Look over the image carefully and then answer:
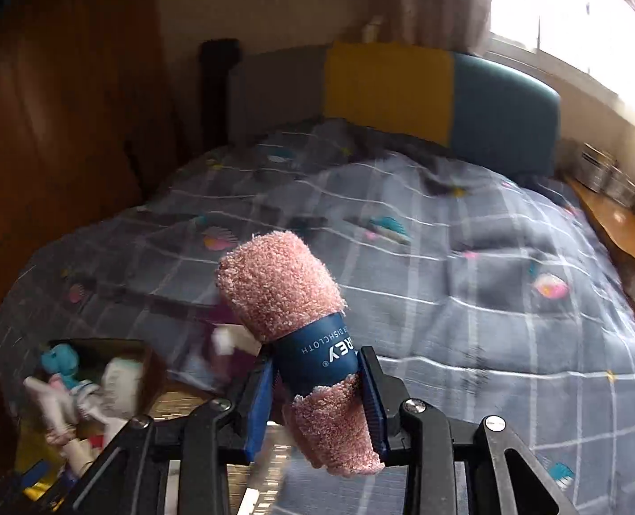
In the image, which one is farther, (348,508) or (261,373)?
(348,508)

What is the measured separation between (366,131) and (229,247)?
1.756 ft

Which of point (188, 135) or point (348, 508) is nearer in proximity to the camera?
point (348, 508)

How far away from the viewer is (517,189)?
0.512 meters

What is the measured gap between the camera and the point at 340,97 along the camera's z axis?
0.746 metres

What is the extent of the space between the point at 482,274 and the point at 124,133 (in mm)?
1378

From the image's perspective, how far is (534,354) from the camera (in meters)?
0.283

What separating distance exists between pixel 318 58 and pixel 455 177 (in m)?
0.556

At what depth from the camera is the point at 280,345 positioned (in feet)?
0.373

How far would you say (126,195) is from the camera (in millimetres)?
1014

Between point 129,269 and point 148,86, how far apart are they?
1.085 meters

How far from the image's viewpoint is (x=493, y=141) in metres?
0.643

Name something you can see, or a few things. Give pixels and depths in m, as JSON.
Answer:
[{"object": "rolled pink dishcloth", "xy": [282, 281], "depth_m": 0.120}]

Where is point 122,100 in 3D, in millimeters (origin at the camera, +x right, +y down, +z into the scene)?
(-858, -725, 838)

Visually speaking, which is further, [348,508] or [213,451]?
[348,508]

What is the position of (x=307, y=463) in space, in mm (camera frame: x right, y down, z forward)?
(-11, 215, 228)

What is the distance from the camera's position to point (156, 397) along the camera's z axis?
248 millimetres

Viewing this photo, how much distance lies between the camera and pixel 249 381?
0.295 ft
